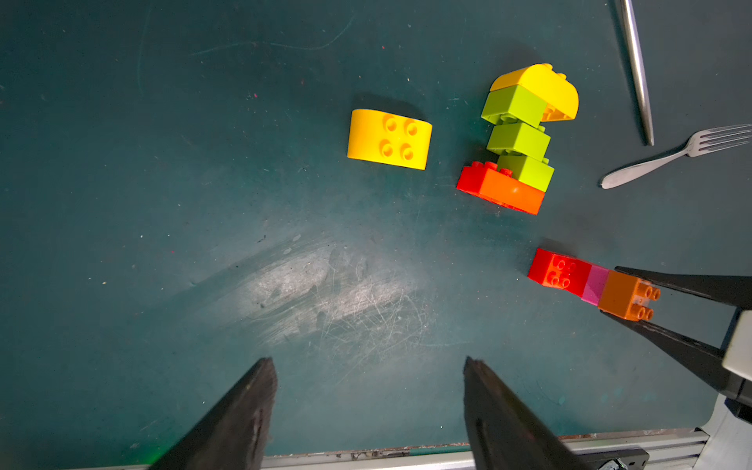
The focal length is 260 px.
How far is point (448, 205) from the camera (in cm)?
23.4
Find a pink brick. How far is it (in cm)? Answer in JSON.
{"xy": [594, 284], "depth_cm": 24.2}
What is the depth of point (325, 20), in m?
0.175
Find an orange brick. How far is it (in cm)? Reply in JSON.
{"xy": [627, 298], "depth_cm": 21.2}
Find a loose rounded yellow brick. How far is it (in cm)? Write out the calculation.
Position in the image: (388, 138)
Edge pixels: (349, 132), (429, 145)
Size in the image = √((429 − 349)² + (145 − 132)²) = 81 px
Physical size ≈ 5.9 cm
Depth = focal length × physical size ÷ size in the image = 260 × 5.9 ÷ 81 = 18.9 cm
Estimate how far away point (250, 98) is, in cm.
17.3
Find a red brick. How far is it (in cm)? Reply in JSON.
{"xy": [557, 271], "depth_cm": 26.7}
